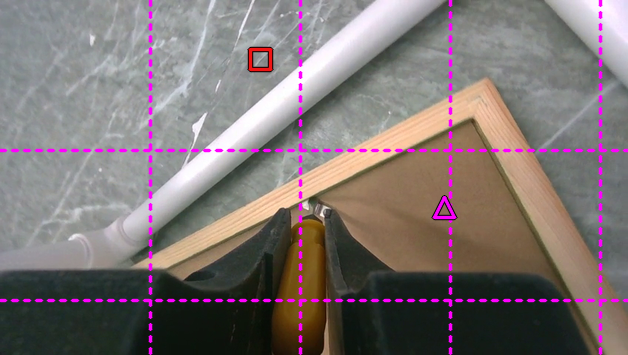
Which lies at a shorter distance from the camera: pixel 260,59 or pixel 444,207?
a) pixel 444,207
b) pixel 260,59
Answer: a
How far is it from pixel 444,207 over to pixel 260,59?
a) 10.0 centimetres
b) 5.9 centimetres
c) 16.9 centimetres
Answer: c
